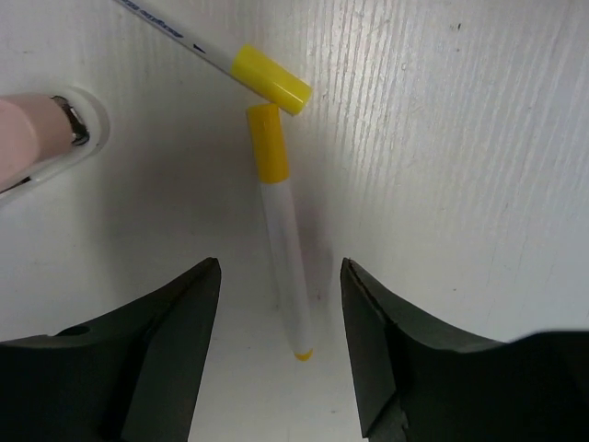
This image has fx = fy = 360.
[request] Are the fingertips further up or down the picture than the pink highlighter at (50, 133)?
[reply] The fingertips are further down in the picture.
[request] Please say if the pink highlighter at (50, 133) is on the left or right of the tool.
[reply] Hmm, left.
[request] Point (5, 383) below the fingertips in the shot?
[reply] Yes.
